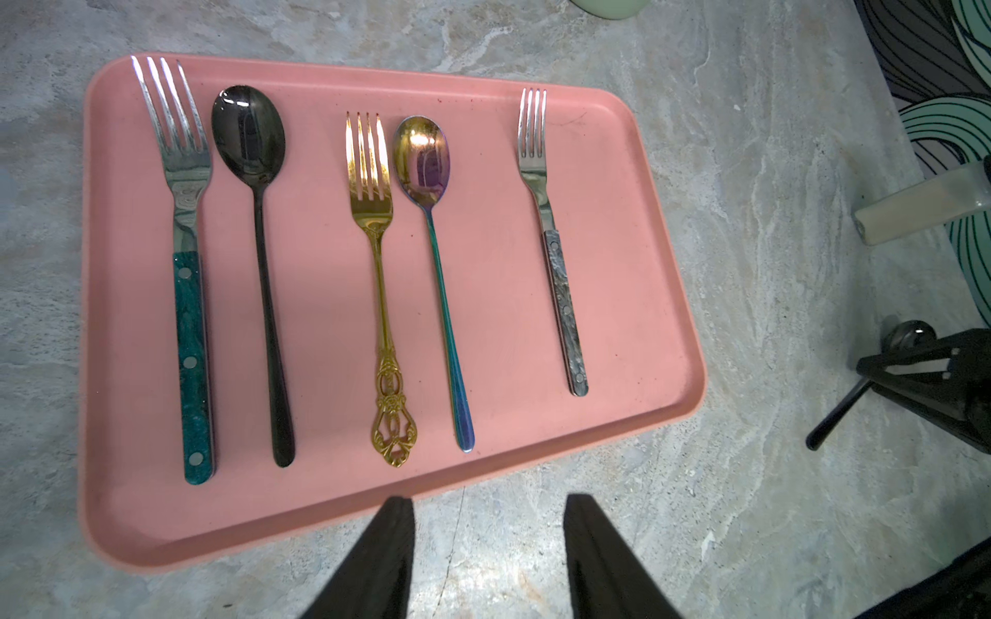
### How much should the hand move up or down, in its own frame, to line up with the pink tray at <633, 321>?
Down: 1.7 inches.

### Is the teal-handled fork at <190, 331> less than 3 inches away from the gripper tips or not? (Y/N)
N.

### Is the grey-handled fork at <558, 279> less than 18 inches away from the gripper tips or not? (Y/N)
Y.

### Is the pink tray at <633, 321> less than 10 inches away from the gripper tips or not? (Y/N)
Y.

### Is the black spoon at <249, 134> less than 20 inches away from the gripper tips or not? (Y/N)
Y.

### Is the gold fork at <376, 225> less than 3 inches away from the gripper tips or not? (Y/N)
N.

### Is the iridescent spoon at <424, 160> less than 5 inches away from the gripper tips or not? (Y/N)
N.

